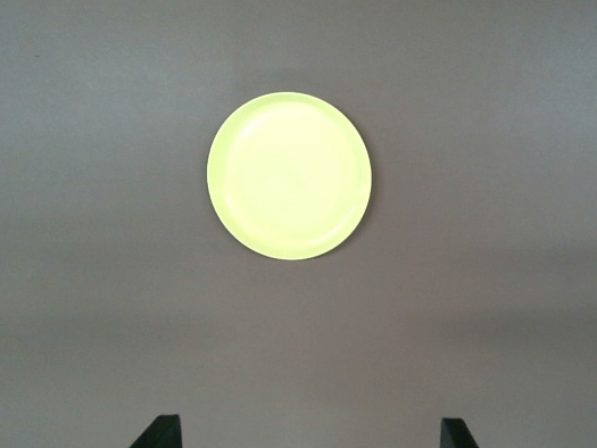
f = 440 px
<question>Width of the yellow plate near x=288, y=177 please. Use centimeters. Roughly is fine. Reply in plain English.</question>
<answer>The yellow plate near x=288, y=177 is approximately 18 cm in width.</answer>
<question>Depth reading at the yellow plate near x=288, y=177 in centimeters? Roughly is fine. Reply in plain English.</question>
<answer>From the lens, the yellow plate near x=288, y=177 is about 50 cm away.</answer>
